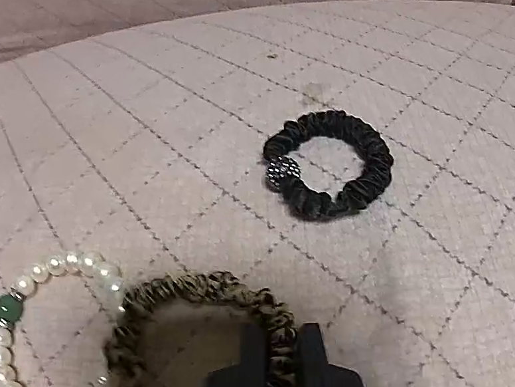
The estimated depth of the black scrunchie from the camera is 15.1 cm.
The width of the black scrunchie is 5.0 cm.
